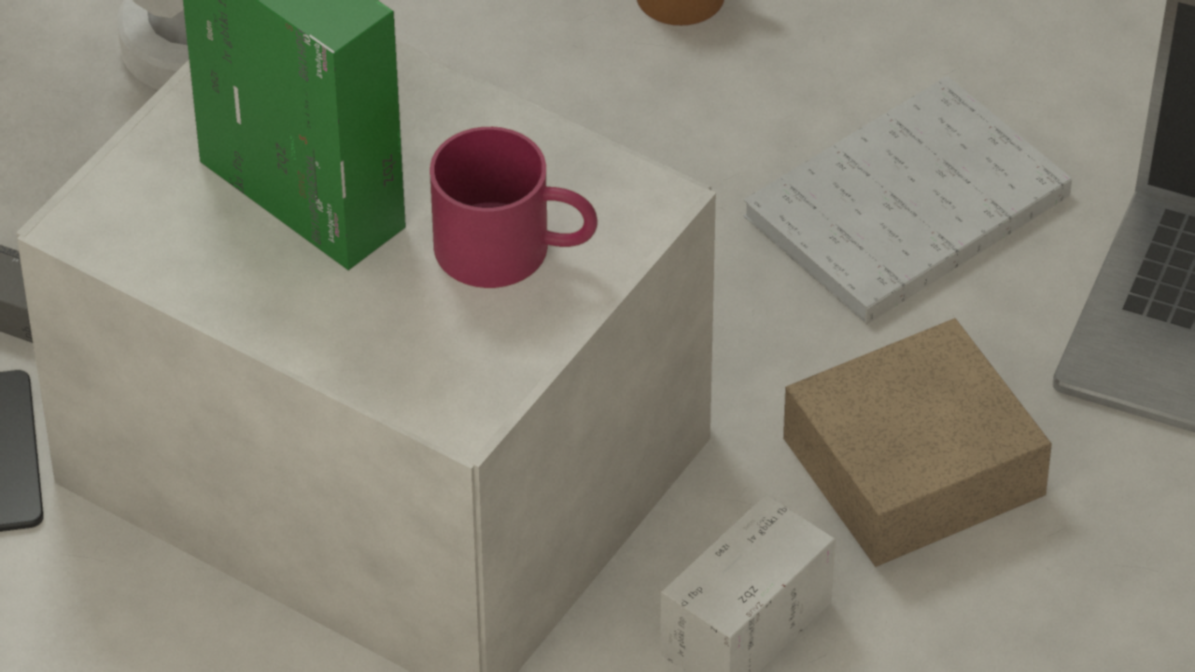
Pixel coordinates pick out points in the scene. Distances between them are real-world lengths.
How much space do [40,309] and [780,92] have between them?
701 mm

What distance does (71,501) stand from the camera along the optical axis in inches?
127.83

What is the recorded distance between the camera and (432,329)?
118.11 inches

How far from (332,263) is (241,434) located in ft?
0.445

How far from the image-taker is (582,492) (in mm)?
3103

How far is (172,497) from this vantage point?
3.173 m

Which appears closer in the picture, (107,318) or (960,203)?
(107,318)

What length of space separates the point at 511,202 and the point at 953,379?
0.385m

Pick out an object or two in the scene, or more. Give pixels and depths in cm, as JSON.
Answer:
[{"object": "box", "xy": [916, 441], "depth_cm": 320.1}]

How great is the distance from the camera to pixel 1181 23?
3.317 m

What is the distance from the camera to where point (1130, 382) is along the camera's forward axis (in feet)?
10.834

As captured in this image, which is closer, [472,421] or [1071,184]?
[472,421]

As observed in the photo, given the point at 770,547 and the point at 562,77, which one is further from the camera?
the point at 562,77

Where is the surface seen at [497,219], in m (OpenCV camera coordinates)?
(-0.067, -0.078, 2.973)

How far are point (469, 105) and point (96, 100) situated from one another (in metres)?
0.487

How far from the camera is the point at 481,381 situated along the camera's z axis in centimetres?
297.0

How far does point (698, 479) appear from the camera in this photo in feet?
10.689

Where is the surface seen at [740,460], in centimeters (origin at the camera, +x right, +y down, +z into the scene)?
(10.6, 9.2, 327.0)
